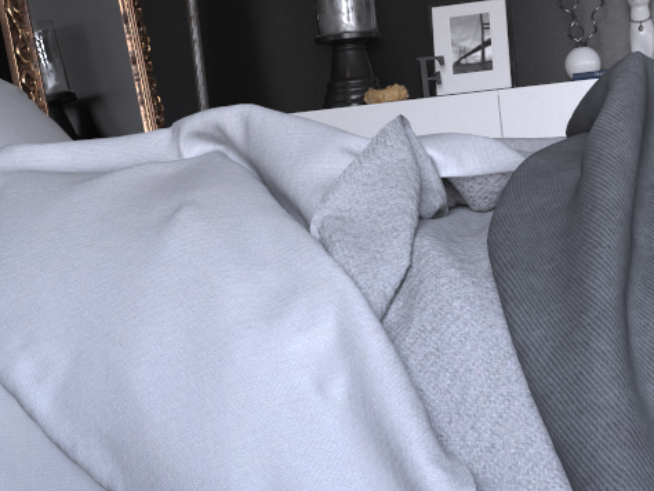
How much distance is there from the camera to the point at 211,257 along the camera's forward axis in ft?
4.17

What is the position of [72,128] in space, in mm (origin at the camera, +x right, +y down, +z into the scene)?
(-832, -384, 4070)

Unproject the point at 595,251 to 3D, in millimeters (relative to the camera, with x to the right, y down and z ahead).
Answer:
(237, 6, 1070)

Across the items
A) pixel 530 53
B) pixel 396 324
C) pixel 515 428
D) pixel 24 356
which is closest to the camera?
pixel 515 428

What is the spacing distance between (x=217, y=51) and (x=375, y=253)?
13.6 feet

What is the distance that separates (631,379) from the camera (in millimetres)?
985

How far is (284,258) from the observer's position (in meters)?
1.25

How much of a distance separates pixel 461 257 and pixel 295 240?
0.17m

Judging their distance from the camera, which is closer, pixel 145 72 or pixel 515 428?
pixel 515 428

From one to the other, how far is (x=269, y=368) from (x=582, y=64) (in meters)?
3.56

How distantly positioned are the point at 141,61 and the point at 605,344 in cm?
382

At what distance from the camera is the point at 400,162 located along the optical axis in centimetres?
138

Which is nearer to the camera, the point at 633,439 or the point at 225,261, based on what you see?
the point at 633,439

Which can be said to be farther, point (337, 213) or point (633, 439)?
point (337, 213)

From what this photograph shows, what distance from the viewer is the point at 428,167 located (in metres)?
1.48

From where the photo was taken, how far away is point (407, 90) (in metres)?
5.05

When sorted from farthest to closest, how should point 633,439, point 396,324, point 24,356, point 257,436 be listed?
point 24,356 → point 396,324 → point 257,436 → point 633,439

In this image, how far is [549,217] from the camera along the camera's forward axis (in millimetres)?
1212

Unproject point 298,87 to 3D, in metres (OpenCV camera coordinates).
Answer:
(-0.12, -0.67, 5.18)

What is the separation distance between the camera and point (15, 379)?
1.27 metres

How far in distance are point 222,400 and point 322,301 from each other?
0.43 feet

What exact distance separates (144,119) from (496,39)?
56.3 inches

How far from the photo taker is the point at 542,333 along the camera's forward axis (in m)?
1.05
